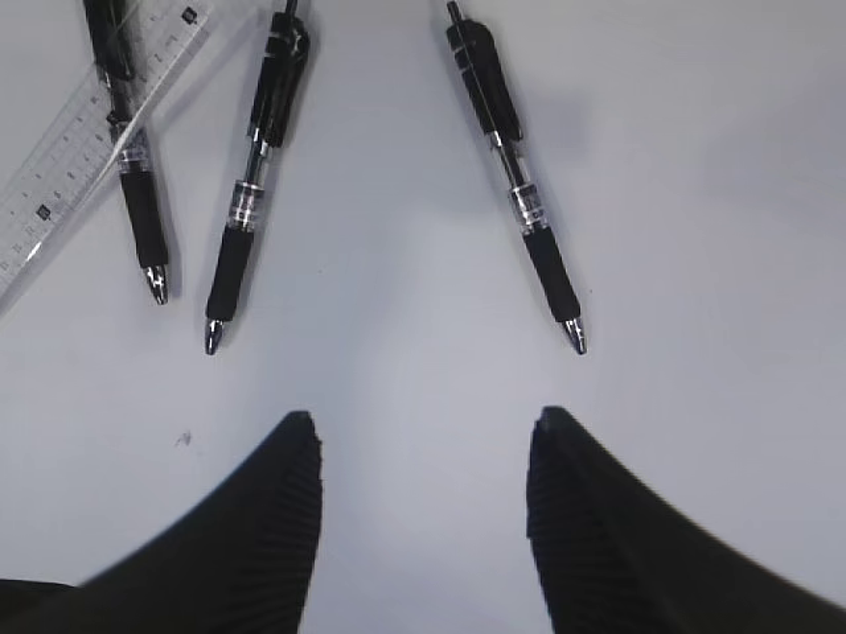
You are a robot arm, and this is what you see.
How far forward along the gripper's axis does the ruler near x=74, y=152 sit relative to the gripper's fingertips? Close to 0.164m.
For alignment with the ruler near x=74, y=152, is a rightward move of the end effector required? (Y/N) N
